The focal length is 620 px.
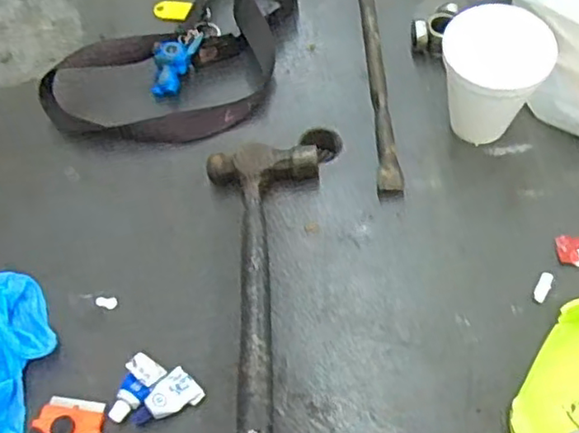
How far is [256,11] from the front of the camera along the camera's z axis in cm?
55.3

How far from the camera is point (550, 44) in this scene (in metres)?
0.44

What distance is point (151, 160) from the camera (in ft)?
1.74

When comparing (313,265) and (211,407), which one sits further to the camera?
(313,265)

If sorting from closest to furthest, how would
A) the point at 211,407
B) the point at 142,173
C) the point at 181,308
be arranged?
the point at 211,407 < the point at 181,308 < the point at 142,173

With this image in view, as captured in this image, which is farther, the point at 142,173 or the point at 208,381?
the point at 142,173

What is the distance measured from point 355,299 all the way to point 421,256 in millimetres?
61

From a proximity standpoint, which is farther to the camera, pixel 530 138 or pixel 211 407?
pixel 530 138

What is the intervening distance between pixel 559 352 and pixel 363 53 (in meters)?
0.30

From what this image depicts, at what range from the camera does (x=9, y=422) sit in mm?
428

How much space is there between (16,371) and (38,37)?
12.86 inches

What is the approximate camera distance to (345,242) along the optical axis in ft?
1.58

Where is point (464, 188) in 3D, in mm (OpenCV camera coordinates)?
(142, -23, 496)

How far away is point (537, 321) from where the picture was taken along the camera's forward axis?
1.427 ft

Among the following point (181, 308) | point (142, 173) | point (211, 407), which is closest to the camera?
point (211, 407)

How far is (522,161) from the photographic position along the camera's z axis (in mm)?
502

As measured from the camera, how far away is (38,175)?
52.9 centimetres

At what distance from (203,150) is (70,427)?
0.23 m

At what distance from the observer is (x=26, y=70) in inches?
22.96

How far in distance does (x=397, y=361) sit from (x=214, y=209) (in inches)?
7.37

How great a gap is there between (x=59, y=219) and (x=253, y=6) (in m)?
0.25

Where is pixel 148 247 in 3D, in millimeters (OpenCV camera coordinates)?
(-111, 25, 499)

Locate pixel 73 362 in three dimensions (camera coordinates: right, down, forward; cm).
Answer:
(-15.3, 10.3, 45.3)
